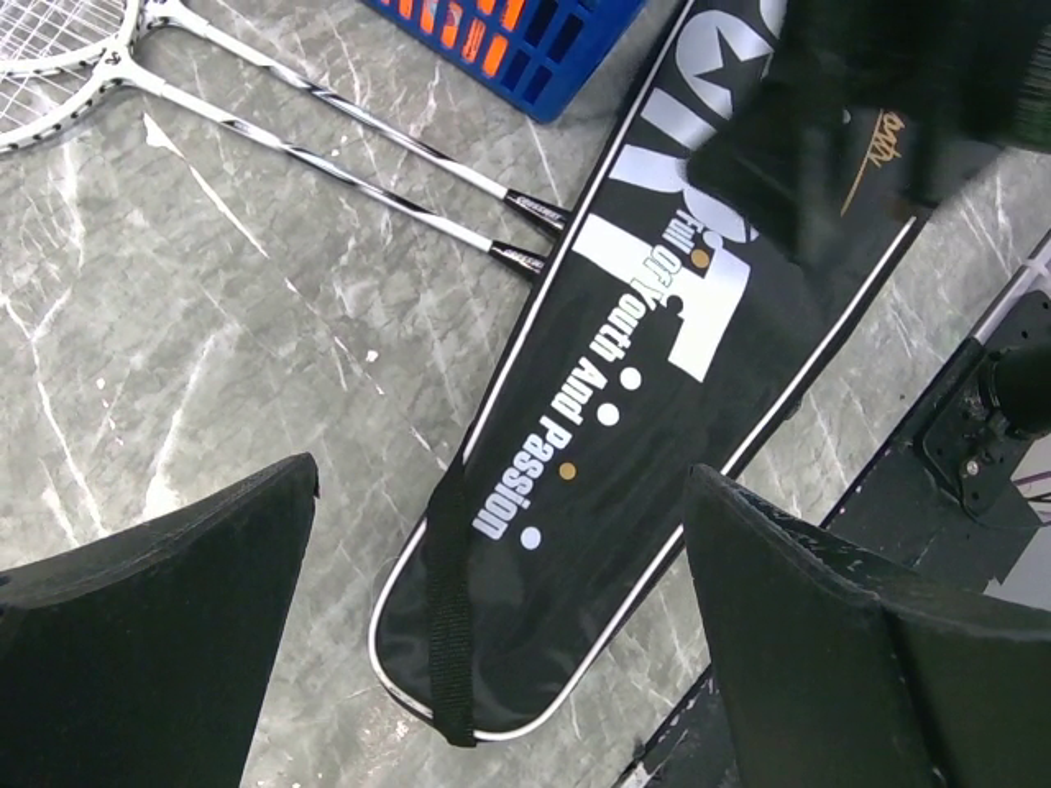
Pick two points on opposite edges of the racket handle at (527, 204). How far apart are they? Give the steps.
Physical size: about 3.9 cm
Edges: (508, 191), (564, 229)
Size in the image = sqrt((564 - 508)^2 + (229 - 191)^2) = 68 px
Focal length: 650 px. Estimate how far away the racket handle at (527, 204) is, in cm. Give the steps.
Depth = focal length * physical size / size in the image = 650 * 3.9 / 68 = 37.3 cm
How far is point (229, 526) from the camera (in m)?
0.104
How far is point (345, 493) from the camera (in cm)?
32.6
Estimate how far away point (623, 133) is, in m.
0.391
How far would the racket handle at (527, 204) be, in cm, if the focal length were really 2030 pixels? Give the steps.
Depth = focal length * physical size / size in the image = 2030 * 3.9 / 68 = 116.4 cm
